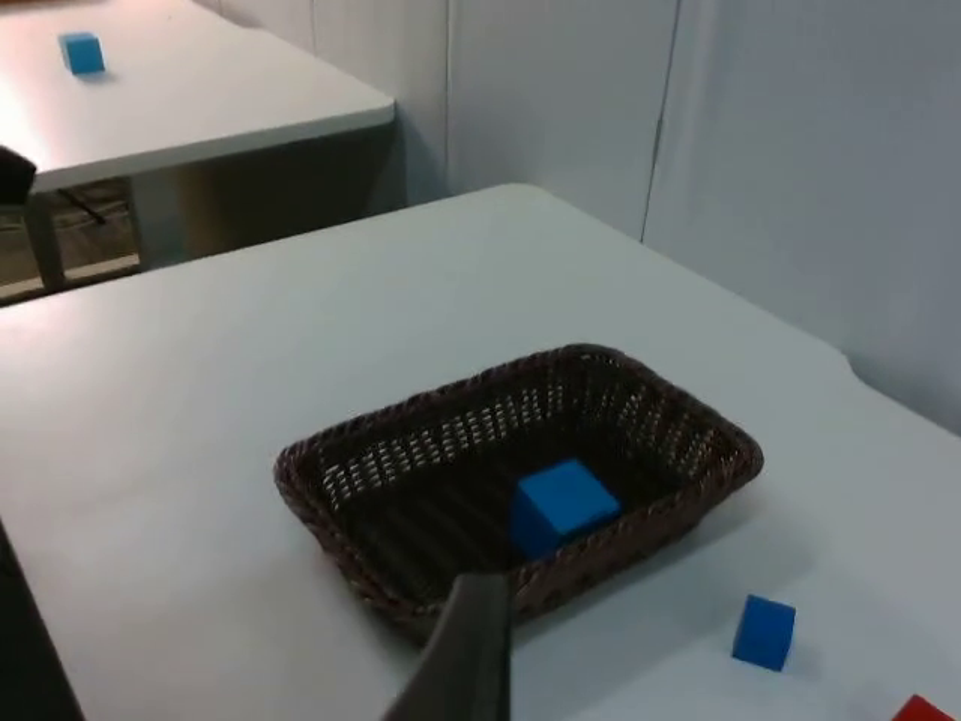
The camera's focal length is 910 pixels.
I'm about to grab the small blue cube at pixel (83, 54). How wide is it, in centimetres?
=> 5.5
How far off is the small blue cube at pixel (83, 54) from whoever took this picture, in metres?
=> 1.398
